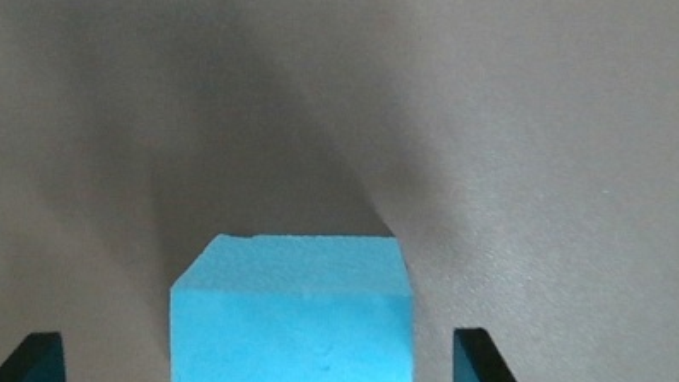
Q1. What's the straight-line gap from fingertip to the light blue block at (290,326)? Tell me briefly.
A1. 2 cm, roughly.

